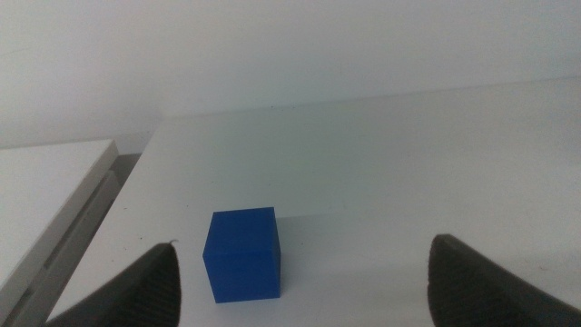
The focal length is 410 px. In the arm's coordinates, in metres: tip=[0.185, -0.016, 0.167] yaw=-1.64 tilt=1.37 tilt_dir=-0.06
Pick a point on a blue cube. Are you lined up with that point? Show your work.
Blue cube: pixel (242, 246)
Spot straight below the gripper: below the image
Error right in the image ~ -0.043 m
Error up in the image ~ 0.129 m
Image right, in the arm's axes = (cos(yaw), sin(yaw)) = (cos(-1.64), sin(-1.64)) = (-0.069, -0.998)
Image up, in the arm's axes = (-sin(yaw), cos(yaw)) = (0.998, -0.069)
Move = error right * image right + error up * image up = -0.043 * (-0.069, -0.998) + 0.129 * (0.998, -0.069) = (0.132, 0.034) m
New position = tip + move = (0.185, -0.016) + (0.132, 0.034) = (0.317, 0.018) m
Length of the move = sqrt(0.132**2 + 0.034**2) = 0.136 m
Lined up (within 0.02 m)? 0.136 >= 0.02, so no
